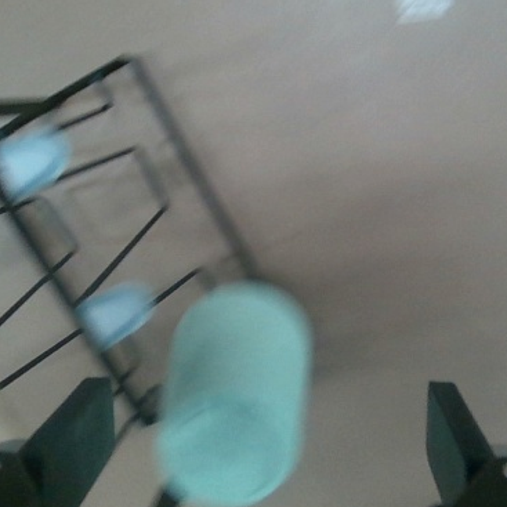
Distance from the end of the fingers to the sage green cup, please. [cm] -> 7.8 cm
